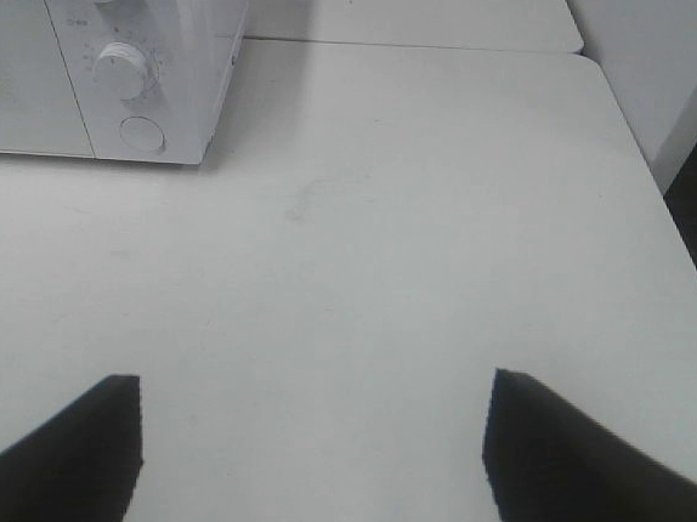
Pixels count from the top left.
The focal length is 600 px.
the smaller timer knob seen at (x=124, y=71) up/down offset (gripper frame) ... up: 4.3 cm
lateral correction for the smaller timer knob seen at (x=124, y=71) ... left
the round button seen at (x=140, y=131) from gripper fingertips ... 42.6 cm
